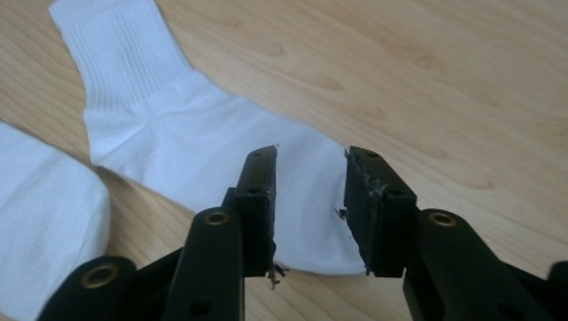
[INFO] the spot at <108, 42>-the spot at <280, 229> closer to camera: the spot at <280, 229>
[INFO] deeper object, the spot at <23, 11> vs the spot at <265, 291>: the spot at <23, 11>
[INFO] sensor-to-spot at <404, 140> distance: 20cm
[INFO] depth at the spot at <440, 78>: 22cm
[INFO] the spot at <159, 33> z distance from camera: 22cm
